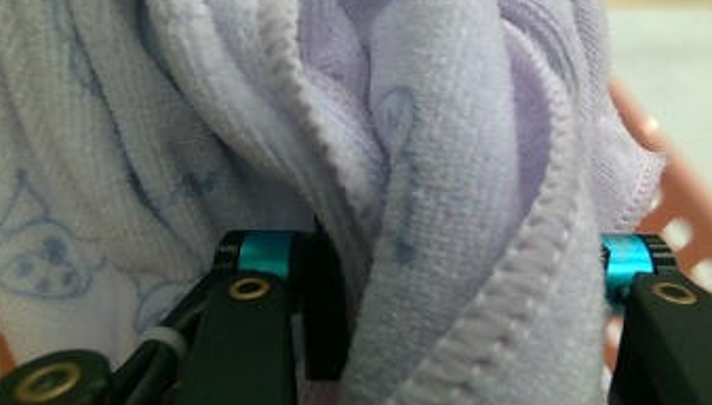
Out of the spot at <651, 110> and the spot at <447, 239>, closest to the camera is the spot at <447, 239>.
The spot at <527, 346> appears at a camera distance of 57 millimetres.
The camera's distance to the spot at <209, 89> comes out to 75 millimetres.
